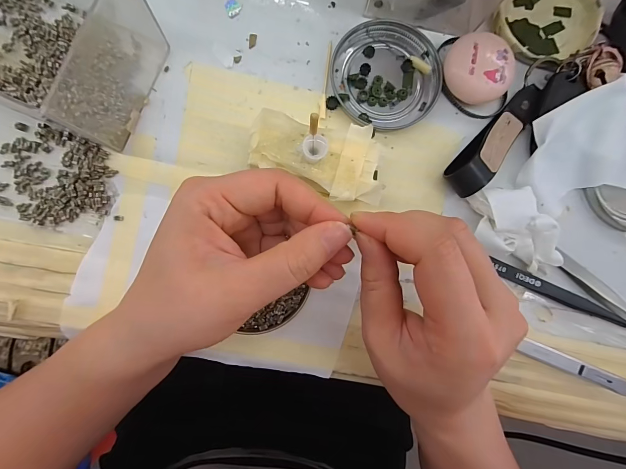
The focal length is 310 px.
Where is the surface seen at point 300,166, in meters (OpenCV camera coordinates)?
(-0.008, -0.042, 0.193)

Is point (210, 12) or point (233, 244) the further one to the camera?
point (210, 12)

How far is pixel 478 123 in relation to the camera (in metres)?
0.235

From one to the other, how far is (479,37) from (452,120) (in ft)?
0.178

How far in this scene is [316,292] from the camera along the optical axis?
23.1 cm

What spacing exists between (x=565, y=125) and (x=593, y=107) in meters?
0.023

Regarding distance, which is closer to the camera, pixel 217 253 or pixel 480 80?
pixel 217 253

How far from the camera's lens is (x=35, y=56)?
0.699 ft

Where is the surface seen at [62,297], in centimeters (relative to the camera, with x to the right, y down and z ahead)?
(-16.5, 4.2, 20.8)

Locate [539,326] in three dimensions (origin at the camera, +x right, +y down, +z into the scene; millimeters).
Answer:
(165, 67, 230)

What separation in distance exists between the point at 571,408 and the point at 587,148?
0.188 metres

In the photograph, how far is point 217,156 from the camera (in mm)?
222

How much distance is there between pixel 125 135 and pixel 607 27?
371mm

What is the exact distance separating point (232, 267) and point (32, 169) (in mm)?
182

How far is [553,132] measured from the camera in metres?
0.217

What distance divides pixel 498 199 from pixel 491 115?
6.8 cm

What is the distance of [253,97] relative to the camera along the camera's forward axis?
0.743 feet

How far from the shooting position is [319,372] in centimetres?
22.2

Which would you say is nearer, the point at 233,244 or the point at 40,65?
the point at 233,244

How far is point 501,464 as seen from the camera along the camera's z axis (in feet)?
0.736

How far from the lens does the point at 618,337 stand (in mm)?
233
